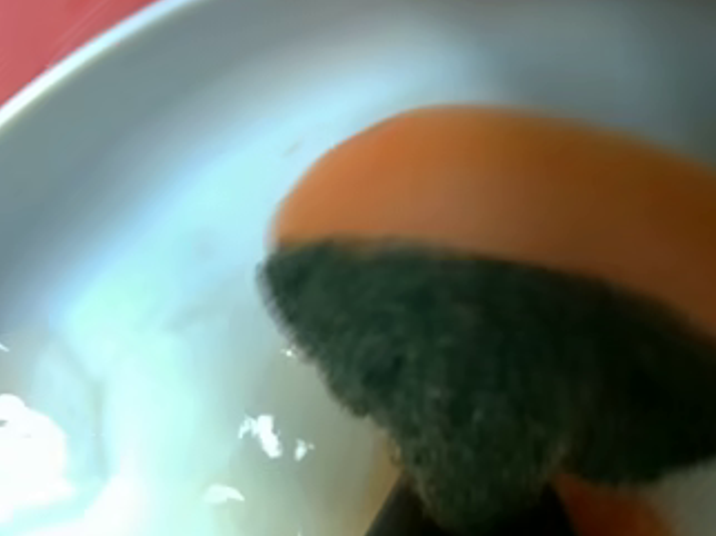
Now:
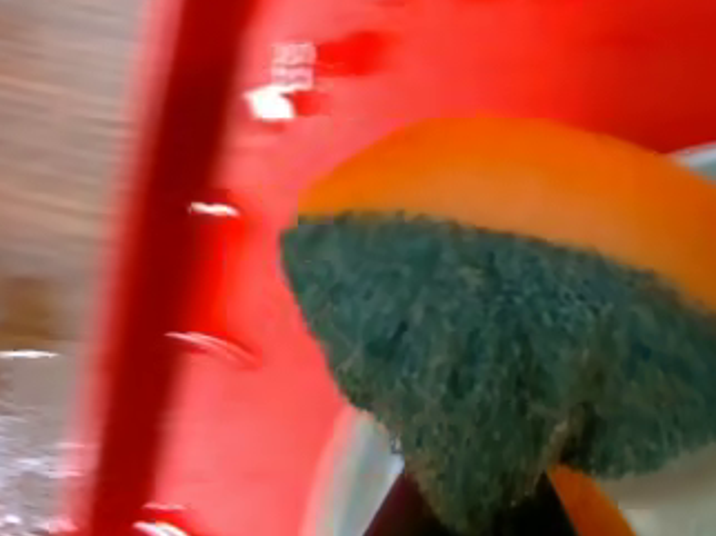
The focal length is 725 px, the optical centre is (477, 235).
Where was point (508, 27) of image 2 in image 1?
out of view
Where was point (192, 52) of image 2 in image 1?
out of view
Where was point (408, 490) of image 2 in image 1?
on the gripper
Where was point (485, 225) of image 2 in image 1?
moved
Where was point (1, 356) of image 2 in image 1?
out of view
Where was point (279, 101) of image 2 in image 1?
out of view
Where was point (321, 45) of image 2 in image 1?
out of view
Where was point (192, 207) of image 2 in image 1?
out of view
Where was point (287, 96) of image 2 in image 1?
out of view
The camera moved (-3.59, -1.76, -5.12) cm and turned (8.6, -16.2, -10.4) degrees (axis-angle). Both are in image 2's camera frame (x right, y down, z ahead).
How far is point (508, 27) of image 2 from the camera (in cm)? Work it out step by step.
Match in image 1: out of view, so can't triangulate
Estimated depth ≈ 14.0 cm
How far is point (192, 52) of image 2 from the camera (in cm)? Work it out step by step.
Match in image 1: out of view, so can't triangulate
Estimated depth ≈ 14.0 cm
